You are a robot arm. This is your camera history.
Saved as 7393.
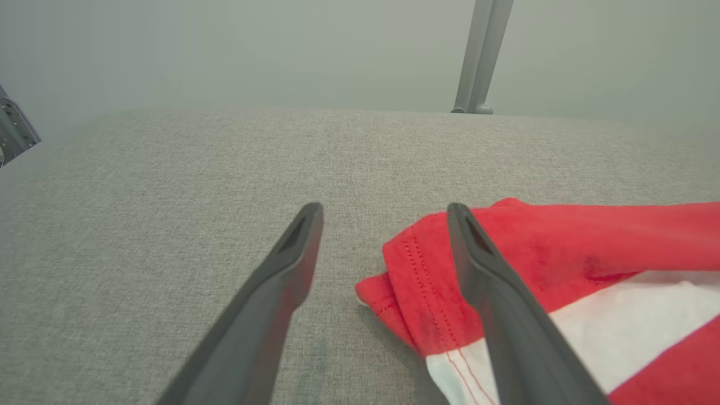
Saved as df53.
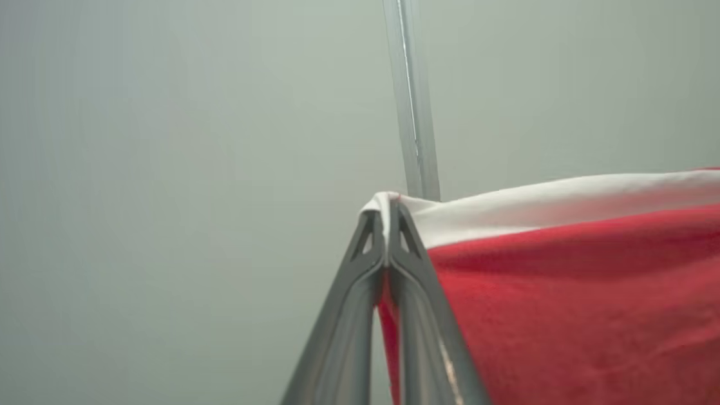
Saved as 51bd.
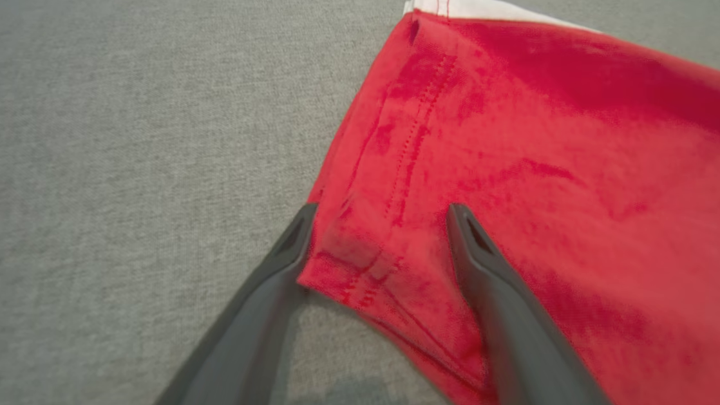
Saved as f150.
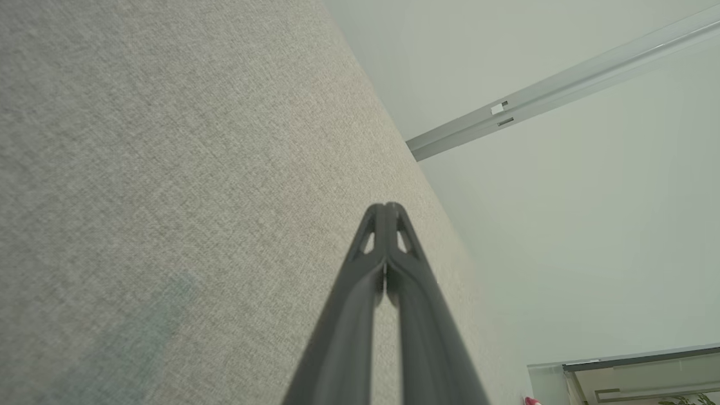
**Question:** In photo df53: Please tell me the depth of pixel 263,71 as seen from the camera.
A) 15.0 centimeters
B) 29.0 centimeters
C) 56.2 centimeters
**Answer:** C

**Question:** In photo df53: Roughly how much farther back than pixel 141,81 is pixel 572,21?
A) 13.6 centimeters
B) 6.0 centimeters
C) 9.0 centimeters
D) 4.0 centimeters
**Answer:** A

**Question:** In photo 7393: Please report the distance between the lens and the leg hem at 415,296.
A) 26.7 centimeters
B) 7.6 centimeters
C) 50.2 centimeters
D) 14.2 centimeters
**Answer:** D

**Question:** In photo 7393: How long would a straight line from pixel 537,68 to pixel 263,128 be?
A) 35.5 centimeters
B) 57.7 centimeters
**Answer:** B

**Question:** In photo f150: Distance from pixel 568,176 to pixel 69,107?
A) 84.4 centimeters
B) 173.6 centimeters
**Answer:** A

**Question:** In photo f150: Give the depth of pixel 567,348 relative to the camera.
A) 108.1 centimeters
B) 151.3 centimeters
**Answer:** A

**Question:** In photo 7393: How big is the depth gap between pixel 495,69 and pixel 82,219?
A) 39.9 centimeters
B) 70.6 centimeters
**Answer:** A

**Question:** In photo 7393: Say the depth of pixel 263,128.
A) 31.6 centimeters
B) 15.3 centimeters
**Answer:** A

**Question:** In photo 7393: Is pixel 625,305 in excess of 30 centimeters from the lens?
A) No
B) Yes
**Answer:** A

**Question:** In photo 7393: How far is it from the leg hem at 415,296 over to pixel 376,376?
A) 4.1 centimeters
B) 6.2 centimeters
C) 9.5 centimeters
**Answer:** A

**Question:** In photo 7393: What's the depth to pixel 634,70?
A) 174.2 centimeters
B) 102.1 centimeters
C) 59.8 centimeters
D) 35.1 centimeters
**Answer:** C

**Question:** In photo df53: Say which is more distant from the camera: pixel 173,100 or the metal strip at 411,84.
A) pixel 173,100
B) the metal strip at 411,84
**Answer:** B

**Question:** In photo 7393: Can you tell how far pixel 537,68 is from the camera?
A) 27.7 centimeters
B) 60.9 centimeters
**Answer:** B

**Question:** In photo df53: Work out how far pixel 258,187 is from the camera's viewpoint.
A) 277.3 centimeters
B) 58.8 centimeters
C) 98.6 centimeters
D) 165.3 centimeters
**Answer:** B

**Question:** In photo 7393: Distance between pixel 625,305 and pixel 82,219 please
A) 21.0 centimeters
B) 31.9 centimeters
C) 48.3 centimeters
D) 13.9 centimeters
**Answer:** B

